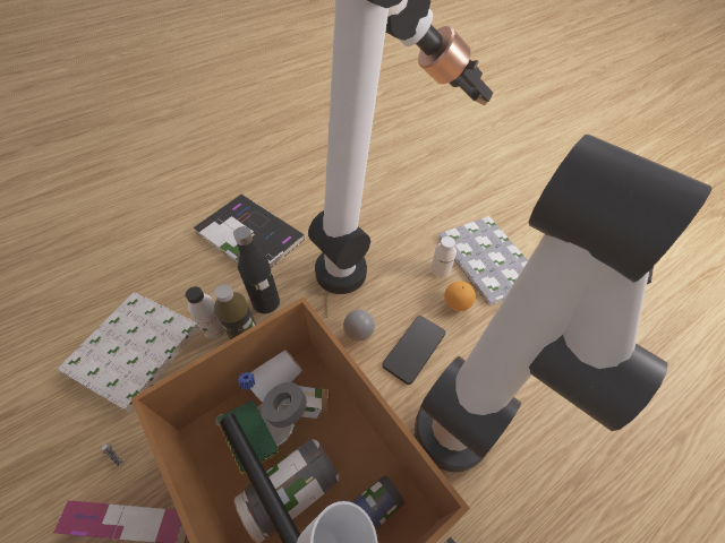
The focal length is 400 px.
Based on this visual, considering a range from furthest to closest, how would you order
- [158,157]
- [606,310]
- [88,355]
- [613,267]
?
[158,157] > [88,355] > [606,310] > [613,267]

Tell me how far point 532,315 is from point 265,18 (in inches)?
73.31

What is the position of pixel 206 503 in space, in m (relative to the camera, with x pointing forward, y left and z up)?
(0.622, 0.242, -0.362)

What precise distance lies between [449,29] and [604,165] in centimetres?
52.0

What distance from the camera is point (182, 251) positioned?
0.974 m

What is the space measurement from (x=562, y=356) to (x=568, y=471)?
0.372m

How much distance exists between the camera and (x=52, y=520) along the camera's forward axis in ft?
2.107

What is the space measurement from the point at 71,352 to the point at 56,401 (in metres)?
0.100

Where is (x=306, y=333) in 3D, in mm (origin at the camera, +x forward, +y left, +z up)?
(777, 109, -120)

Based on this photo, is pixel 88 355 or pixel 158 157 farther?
pixel 158 157

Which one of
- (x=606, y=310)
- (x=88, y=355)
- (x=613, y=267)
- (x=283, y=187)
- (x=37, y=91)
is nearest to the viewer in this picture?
(x=613, y=267)

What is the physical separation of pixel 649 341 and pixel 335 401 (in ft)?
2.190

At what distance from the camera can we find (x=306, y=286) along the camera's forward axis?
916 mm

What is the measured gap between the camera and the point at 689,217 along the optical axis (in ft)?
1.041

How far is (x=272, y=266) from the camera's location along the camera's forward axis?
0.948 m

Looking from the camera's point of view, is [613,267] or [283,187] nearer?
[613,267]

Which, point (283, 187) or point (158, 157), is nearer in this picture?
point (283, 187)

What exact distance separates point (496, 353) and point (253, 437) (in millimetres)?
421

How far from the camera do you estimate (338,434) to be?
72.1 cm

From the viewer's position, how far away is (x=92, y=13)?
5.831ft

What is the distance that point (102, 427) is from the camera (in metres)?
0.729

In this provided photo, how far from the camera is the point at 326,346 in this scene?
0.708 meters

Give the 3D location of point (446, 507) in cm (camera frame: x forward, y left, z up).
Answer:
(57.2, -12.1, -33.8)
